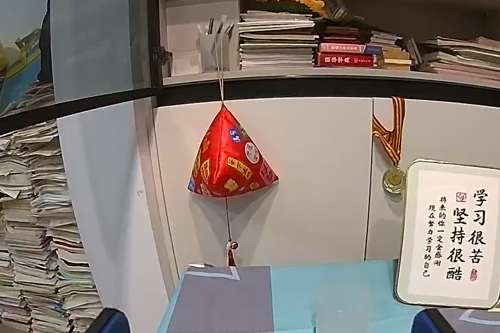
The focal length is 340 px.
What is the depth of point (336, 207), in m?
0.832
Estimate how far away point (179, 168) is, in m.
0.801
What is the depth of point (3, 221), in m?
0.926
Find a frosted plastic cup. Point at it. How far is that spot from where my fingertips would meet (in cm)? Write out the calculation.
Where the fingertips would meet: at (274, 302), depth ≈ 13.1 cm
Frosted plastic cup: at (342, 303), depth ≈ 41.8 cm
Ahead = object depth - fingertip depth = 41.8 - 13.1 = 28.7 cm
Right of the fingertips ≈ 8.6 cm
Down from the fingertips ≈ 8.0 cm
Straight-line distance = √(ahead² + right² + down²) = √(28.7² + 8.6² + 8.0²) = 31.0 cm
